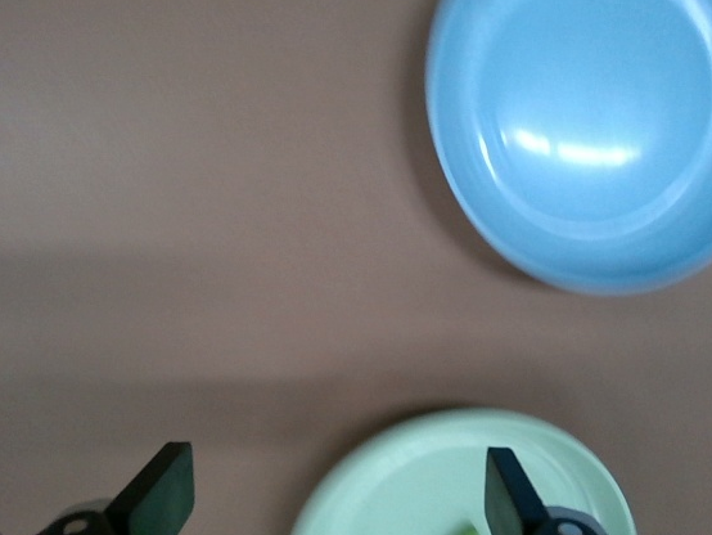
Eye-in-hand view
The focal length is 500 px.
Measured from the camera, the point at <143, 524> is twelve centimetres away.
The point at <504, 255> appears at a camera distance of twenty-five centimetres.
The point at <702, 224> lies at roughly twenty-six centimetres from the camera.
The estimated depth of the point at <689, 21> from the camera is twenty-six centimetres.
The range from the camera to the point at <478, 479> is twenty-seven centimetres.
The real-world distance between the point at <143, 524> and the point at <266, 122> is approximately nineteen centimetres.
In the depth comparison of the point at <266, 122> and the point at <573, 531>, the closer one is the point at <573, 531>.
